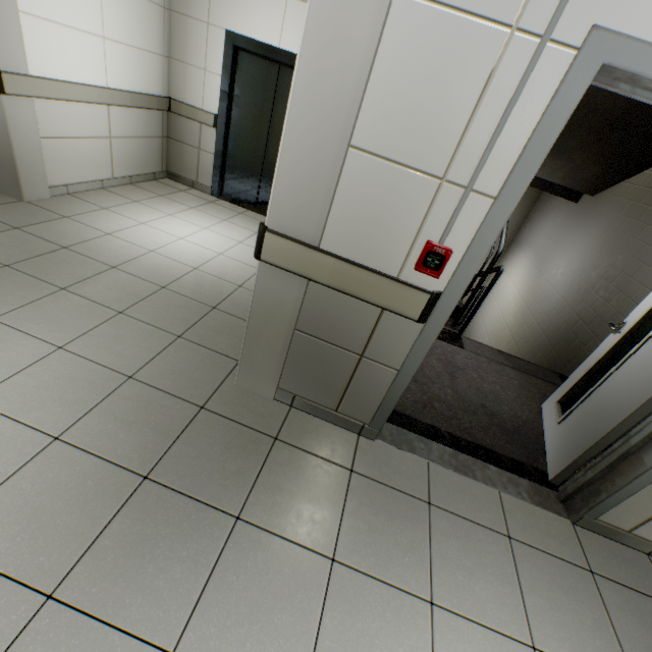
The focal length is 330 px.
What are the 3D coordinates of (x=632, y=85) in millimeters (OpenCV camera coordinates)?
(1110, -873, 1182)

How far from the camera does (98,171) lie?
4160 mm

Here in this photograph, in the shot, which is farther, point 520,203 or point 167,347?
point 520,203

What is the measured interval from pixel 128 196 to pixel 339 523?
4.68 meters

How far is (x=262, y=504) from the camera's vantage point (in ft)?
5.50

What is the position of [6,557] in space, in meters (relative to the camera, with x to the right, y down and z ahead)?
(-1.22, 0.89, 1.25)

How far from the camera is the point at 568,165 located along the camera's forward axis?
434 centimetres

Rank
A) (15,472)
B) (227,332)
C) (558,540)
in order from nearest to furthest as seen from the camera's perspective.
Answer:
1. (15,472)
2. (558,540)
3. (227,332)

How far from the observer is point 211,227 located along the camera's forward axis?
14.1ft

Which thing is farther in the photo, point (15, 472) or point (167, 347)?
point (167, 347)

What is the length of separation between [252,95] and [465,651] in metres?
5.88

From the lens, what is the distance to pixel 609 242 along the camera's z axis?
404 centimetres

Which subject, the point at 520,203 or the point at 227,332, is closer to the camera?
the point at 227,332

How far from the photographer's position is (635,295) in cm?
336

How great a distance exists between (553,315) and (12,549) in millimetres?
5609

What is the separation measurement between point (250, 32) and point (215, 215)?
2310 mm

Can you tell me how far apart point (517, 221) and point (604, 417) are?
586cm

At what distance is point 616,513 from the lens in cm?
204

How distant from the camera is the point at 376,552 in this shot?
64.9 inches

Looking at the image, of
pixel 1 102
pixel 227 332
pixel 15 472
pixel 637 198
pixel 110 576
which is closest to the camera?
pixel 110 576

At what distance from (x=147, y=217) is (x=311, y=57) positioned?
347 cm

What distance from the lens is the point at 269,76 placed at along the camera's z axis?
444cm

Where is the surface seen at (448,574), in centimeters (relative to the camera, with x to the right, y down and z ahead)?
(63, 127, 167)
